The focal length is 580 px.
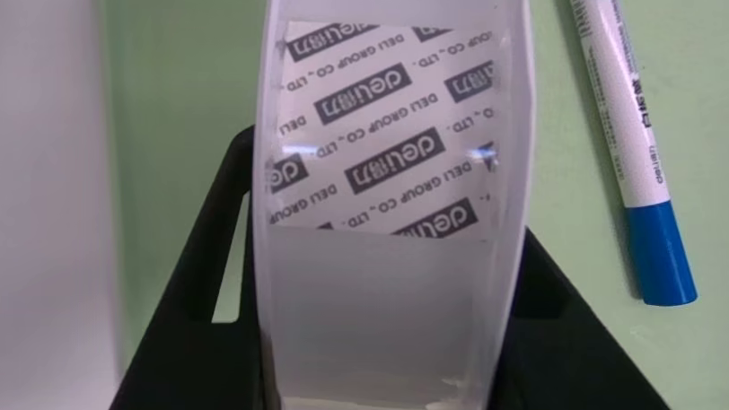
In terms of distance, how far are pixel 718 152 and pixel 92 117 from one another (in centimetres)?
25.0

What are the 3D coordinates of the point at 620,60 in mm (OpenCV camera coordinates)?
(96, -55, 226)

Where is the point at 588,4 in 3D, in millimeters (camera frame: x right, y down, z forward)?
(85, -77, 226)

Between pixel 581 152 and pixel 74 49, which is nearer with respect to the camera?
pixel 74 49

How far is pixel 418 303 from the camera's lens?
126 mm

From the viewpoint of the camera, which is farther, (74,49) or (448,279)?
(74,49)

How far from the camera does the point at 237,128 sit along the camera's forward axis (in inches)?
8.47

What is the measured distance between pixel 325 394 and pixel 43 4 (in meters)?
0.180

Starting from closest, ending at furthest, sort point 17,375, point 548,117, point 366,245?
1. point 366,245
2. point 17,375
3. point 548,117

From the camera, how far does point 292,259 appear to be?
4.85 inches

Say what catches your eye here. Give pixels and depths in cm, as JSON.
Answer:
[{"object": "tape roll", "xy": [390, 134], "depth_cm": 12.4}]

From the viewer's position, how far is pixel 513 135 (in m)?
0.126

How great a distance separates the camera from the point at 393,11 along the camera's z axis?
133 mm

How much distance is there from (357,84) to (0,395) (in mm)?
178

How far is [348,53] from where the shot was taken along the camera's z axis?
0.418ft

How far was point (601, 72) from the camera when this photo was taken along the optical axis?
228 millimetres

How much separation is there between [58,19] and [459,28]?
0.159 meters

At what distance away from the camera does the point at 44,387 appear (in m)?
0.203
